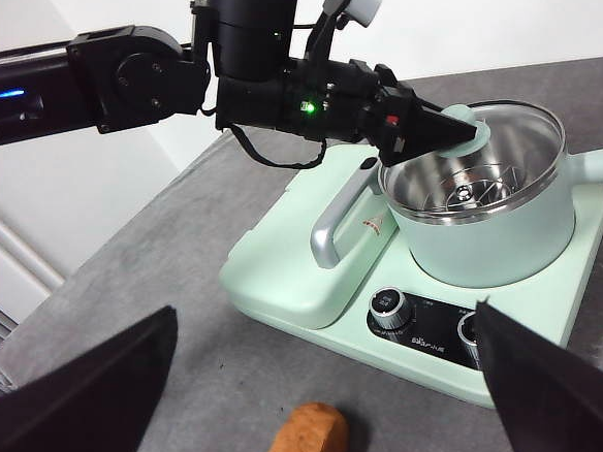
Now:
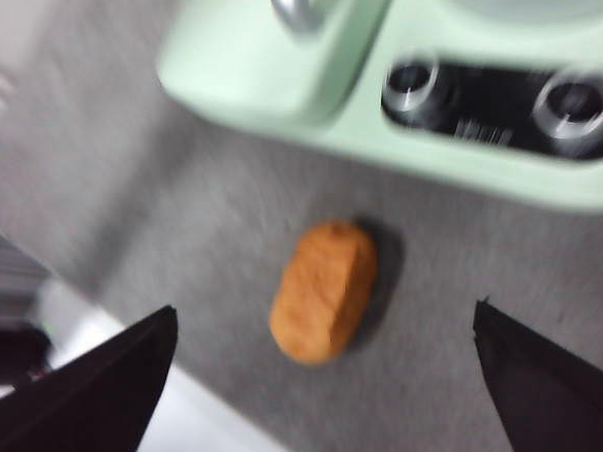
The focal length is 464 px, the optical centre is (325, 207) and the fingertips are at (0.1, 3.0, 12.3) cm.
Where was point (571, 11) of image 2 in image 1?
[482, 279]
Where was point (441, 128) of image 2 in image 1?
[402, 339]
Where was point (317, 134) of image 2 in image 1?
[320, 334]
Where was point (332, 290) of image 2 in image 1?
[311, 449]
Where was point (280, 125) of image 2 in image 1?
[297, 324]
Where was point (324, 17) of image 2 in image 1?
[341, 258]
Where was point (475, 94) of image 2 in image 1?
[424, 320]
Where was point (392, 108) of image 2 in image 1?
[373, 322]
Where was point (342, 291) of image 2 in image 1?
[319, 451]
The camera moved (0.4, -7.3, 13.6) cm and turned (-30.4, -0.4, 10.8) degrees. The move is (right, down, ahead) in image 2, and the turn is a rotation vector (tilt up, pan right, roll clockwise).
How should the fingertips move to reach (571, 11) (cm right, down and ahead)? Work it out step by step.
Same point in image 1: (482, 279)
Lens distortion: small
With the camera's turn undone = (482, 279) rotated by (30.4, 0.4, -10.8) degrees = (485, -11)
Shift in x = 485 - 571 = -86 px
Pixels from centre = 485 - 325 = 160 px
Depth = (focal length * move right - pixels from centre * move ahead) / shift = (464 * 0.4 - 160 * 13.6) / (-86) = (185.6 - 2176) / (-86) = -1990.4 / (-86) = 23.1 cm
Right of the camera = (x - centre x) * depth / focal length = (571 - 325) * 23.1 / 464 = 12.2 cm
Down from the camera = (y - centre y) * depth / focal length = (11 - 207) * 23.1 / 464 = -9.8 cm
From the fingertips = (right, down, depth) - fingertips = (12.2, -9.8, 23.1) - (0.1, 3.0, 12.3) = (12.1, -12.8, 10.8) cm
If I closed now, would that point be between the fingertips? no
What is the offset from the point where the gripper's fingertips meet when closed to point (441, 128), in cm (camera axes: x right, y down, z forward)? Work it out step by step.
Same point in image 1: (402, 339)
Lens distortion: small
With the camera's turn undone = (402, 339) rotated by (30.4, 0.4, -10.8) degrees = (405, 71)
Shift in y = 71 - 128 = -57 px
Pixels from centre = 71 - 207 = -136 px
Depth = (focal length * move down - pixels from centre * move ahead) / shift = (464 * (-7.3) - (-136) * 13.6) / (-57) = (-3387.2 - (-1849.6)) / (-57) = -1537.6 / (-57) = 27.0 cm
Right of the camera = (x - centre x) * depth / focal length = (441 - 325) * 27.0 / 464 = 6.8 cm
Down from the camera = (y - centre y) * depth / focal length = (128 - 207) * 27.0 / 464 = -4.6 cm
From the fingertips = (right, down, depth) - fingertips = (6.8, -4.6, 27.0) - (0.1, 3.0, 12.3) = (6.7, -7.6, 14.7) cm
If I closed now, would that point be between the fingertips? no
